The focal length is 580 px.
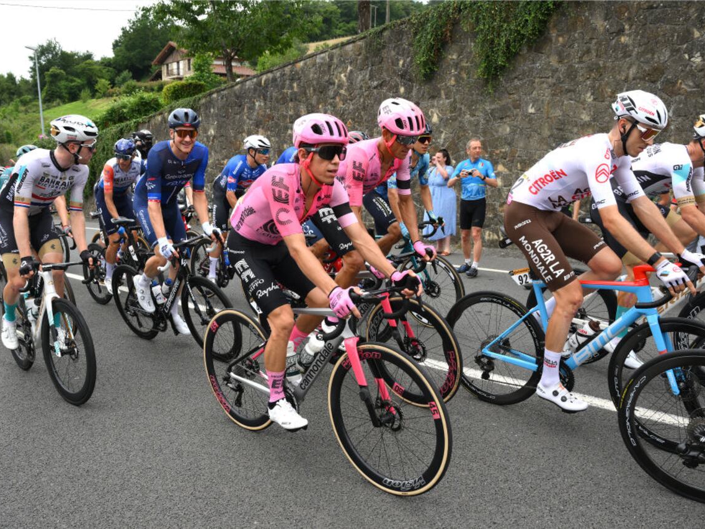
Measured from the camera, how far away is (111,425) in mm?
4182

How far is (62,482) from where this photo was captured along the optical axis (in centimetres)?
343

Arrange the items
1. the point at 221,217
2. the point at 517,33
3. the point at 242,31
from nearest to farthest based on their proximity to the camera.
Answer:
the point at 221,217 < the point at 517,33 < the point at 242,31

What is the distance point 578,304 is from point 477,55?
10.2 meters

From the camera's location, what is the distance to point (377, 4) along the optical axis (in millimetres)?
66282

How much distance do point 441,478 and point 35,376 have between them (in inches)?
158

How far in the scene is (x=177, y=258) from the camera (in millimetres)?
5560

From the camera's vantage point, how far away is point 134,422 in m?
4.22

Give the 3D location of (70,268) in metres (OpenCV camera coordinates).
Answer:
(-5.38, 0.08, 11.18)

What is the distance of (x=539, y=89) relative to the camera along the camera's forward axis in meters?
11.7

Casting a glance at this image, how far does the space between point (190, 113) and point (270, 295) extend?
3139mm

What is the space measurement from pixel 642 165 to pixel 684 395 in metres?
2.66

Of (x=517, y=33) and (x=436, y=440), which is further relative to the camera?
(x=517, y=33)

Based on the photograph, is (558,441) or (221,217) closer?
(558,441)

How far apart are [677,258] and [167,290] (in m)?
4.56

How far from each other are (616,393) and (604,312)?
109 cm

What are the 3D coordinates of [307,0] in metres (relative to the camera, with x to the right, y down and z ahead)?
(-3.10, -18.35, 40.42)

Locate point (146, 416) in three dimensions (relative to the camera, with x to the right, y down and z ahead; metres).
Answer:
(-1.53, 1.13, 4.33)

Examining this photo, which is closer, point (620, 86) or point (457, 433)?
point (457, 433)

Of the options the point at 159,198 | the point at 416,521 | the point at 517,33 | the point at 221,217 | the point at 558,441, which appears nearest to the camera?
the point at 416,521

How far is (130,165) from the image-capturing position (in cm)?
821

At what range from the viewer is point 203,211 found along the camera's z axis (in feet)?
21.6

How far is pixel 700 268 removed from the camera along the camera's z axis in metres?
3.61
